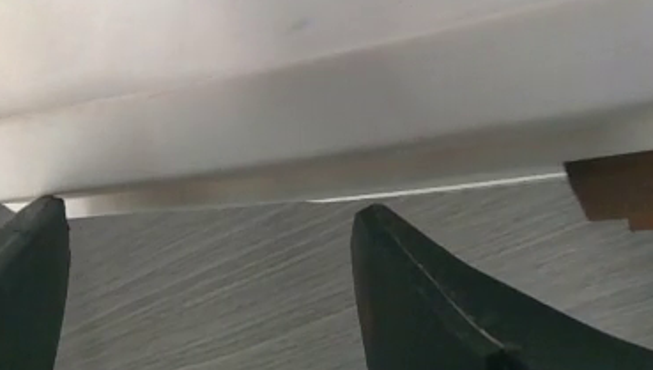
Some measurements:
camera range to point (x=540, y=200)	0.345 meters
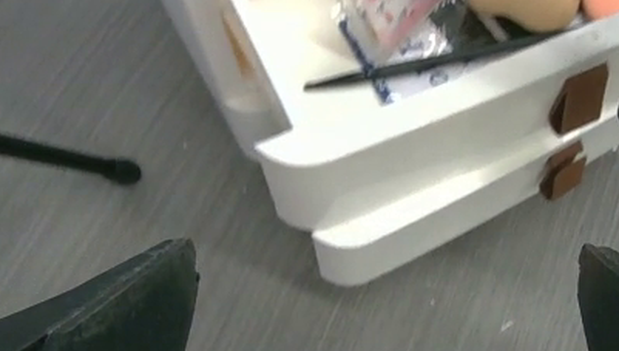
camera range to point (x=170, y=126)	0.508 meters
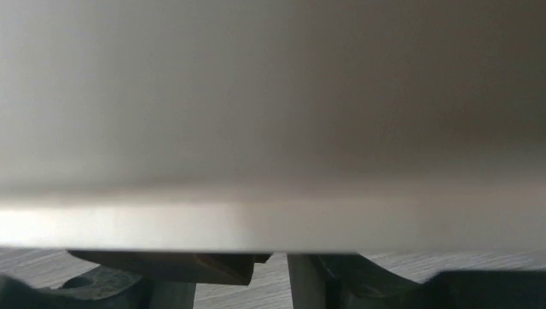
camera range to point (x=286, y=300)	0.248 meters
